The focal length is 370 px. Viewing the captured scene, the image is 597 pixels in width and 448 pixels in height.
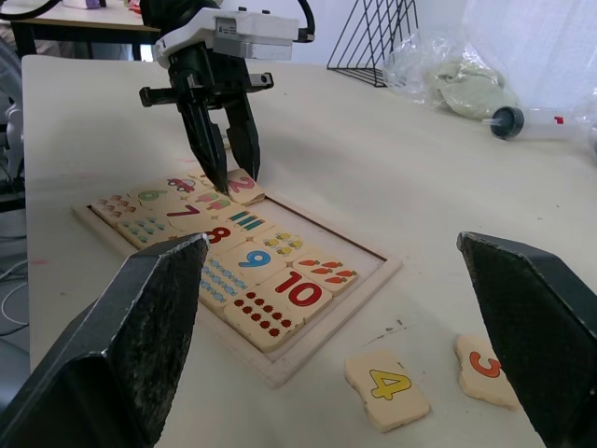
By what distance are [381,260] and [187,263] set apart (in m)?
0.181

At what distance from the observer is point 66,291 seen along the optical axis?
0.193 meters

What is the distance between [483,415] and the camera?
0.514 ft

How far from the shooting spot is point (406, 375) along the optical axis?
0.170 meters

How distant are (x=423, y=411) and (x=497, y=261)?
0.103m

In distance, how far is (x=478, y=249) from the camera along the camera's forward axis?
0.092m

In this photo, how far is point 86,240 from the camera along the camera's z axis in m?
0.232

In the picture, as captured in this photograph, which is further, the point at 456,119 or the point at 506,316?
the point at 456,119

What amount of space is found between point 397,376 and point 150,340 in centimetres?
13.8

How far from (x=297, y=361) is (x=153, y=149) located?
10.93 inches

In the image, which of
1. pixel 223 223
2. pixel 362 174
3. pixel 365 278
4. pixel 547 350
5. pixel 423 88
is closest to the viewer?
pixel 547 350

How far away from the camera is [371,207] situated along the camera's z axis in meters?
0.310

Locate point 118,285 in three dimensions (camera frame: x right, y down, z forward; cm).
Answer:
(-3.3, 1.3, 6.8)

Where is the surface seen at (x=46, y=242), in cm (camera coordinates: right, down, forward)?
(-15.7, 1.6, 22.7)

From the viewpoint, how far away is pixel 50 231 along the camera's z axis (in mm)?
237

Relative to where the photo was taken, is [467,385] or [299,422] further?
[467,385]

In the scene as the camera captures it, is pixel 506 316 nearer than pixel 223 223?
Yes

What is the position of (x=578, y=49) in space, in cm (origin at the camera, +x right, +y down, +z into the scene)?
(54.9, -32.0, 68.0)

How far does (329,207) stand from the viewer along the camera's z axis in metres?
0.302

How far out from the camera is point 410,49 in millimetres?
655

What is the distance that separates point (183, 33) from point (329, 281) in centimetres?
19.3

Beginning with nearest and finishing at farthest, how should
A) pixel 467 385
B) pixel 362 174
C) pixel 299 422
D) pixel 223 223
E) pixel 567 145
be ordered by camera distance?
1. pixel 299 422
2. pixel 467 385
3. pixel 223 223
4. pixel 362 174
5. pixel 567 145
